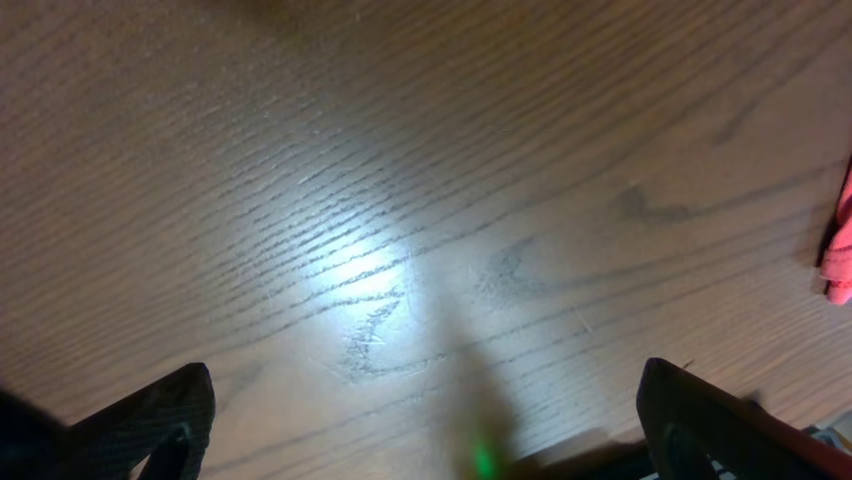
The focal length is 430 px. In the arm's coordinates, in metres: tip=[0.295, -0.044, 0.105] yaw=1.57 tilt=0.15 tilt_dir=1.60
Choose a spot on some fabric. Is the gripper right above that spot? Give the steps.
Fabric: at (839, 254)
Spot straight below the gripper: (385, 209)
Gap right in the picture ≈ 0.250 m
Gap up in the picture ≈ -0.036 m
Picture right, in the arm's axes = (cos(yaw), sin(yaw)) = (cos(1.57), sin(1.57)) = (0.001, 1.000)
Picture up, in the arm's axes = (-sin(yaw), cos(yaw)) = (-1.000, 0.001)
Move = gap right × picture right + gap up × picture up = 0.250 × (0.001, 1.000) + (-0.036) × (-1.000, 0.001) = (0.036, 0.250) m
New position = tip + move = (0.295, -0.044) + (0.036, 0.250) = (0.331, 0.206) m
Length of the move = √(0.036² + 0.250²) = 0.253 m
Lined up (within 0.02 m)? 0.253 ≥ 0.02, so no
